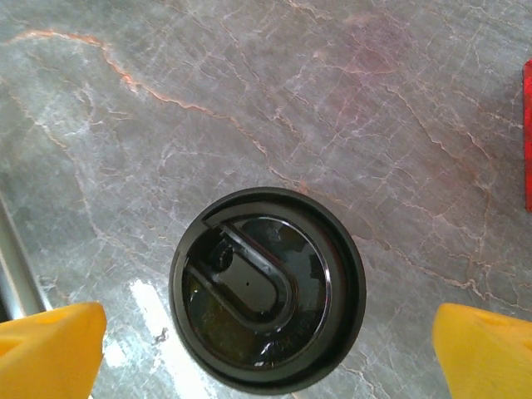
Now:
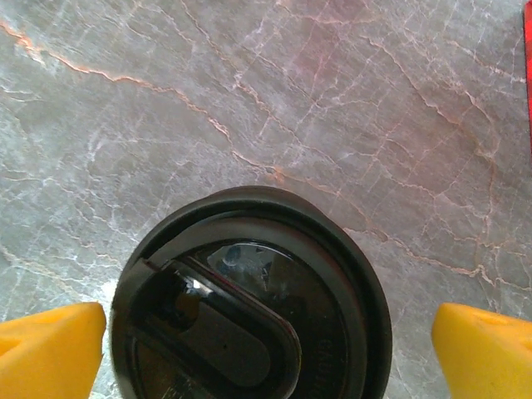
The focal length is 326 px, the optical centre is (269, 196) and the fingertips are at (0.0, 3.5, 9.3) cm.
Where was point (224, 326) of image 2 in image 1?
[249, 271]
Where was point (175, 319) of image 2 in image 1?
[216, 265]
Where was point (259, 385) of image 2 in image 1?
[266, 312]
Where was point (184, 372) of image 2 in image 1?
[219, 299]
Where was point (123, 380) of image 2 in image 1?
[179, 301]
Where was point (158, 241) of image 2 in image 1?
[212, 212]
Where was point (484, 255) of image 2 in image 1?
[475, 271]
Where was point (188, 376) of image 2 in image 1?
[221, 302]
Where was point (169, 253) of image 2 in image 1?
[219, 218]
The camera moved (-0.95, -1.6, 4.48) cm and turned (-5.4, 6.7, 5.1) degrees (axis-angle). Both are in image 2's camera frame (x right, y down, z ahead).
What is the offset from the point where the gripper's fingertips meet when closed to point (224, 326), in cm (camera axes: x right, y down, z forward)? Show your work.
Same point in image 1: (249, 271)
Lens distortion: small
With the camera's turn undone = (249, 271) rotated by (5.4, -6.7, -5.1) degrees = (216, 243)
Disparity in y = 243 − 326 = -83 px
Pixels from centre = 243 − 196 = 47 px
Depth = (focal length × move down − pixels from centre × move ahead) / disparity = (326 × (-1.6) − 47 × 4.48) / (-83) = (-521.6 − 210.56) / (-83) = -732.16 / (-83) = 8.8 cm
Right of the camera = (x − centre x) × depth / focal length = (224 − 269) × 8.8 / 326 = -1.2 cm
Down from the camera = (y − centre y) × depth / focal length = (326 − 196) × 8.8 / 326 = 3.5 cm
Offset = (right, down, depth) − fingertips = (-1.2, 3.5, 8.8) − (0.0, 3.5, 9.3) = (-1.2, 0.0, -0.5) cm
Between the fingers? yes
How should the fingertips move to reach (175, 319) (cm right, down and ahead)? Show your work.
Same point in image 1: (216, 265)
Lens distortion: small
With the camera's turn undone = (216, 265) rotated by (5.4, -6.7, -5.1) degrees = (182, 241)
Disparity in y = 241 − 319 = -78 px
Pixels from centre = 241 − 196 = 45 px
Depth = (focal length × move down − pixels from centre × move ahead) / disparity = (326 × (-1.6) − 45 × 4.48) / (-78) = (-521.6 − 201.6) / (-78) = -723.2 / (-78) = 9.3 cm
Right of the camera = (x − centre x) × depth / focal length = (175 − 269) × 9.3 / 326 = -2.7 cm
Down from the camera = (y − centre y) × depth / focal length = (319 − 196) × 9.3 / 326 = 3.5 cm
Offset = (right, down, depth) − fingertips = (-2.7, 3.5, 9.3) − (0.0, 3.5, 9.3) = (-2.7, 0.0, 0.0) cm
Between the fingers? maybe
